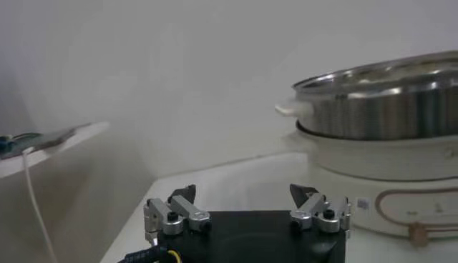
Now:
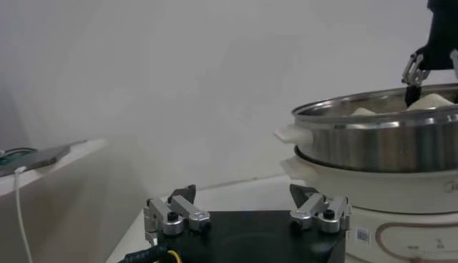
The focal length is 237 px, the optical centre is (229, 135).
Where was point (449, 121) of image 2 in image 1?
[452, 84]
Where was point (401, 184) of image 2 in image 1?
[402, 152]
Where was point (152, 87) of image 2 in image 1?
[152, 68]
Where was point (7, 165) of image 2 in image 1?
[14, 147]
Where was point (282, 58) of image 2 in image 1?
[283, 33]
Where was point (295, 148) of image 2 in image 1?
[297, 122]
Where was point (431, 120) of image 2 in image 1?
[433, 85]
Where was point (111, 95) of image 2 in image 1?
[112, 78]
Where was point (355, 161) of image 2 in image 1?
[355, 130]
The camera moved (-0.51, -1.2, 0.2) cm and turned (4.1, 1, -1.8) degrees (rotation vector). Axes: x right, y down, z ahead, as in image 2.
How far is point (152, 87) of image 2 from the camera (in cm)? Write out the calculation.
Same point in image 1: (152, 68)
Lens distortion: small
With the camera's turn undone = (152, 68) rotated by (-4.1, -1, 1.8) degrees = (151, 83)
Disparity in y = 83 - 87 = -4 px, too small to triangulate
Estimated depth: about 67.4 cm
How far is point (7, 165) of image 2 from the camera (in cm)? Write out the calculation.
Same point in image 1: (14, 147)
Lens distortion: small
With the camera's turn undone = (14, 147) rotated by (-4.1, -1, 1.8) degrees = (5, 157)
Disparity in y = 157 - 165 = -8 px, too small to triangulate
Estimated depth: about 38.3 cm
